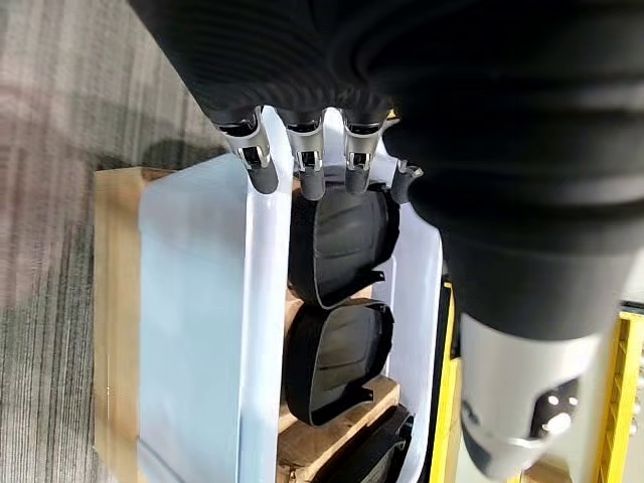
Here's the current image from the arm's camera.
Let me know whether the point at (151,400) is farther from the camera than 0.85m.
no
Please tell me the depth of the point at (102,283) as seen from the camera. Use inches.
The point at (102,283) appears at a camera distance of 18.7in.
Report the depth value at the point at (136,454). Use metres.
The point at (136,454) appears at a camera distance of 0.421m.
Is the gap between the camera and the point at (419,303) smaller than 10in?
no
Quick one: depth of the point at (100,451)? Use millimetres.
The distance from the camera to the point at (100,451) is 506mm.
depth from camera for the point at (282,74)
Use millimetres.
The estimated depth of the point at (282,74) from the camera is 77mm.
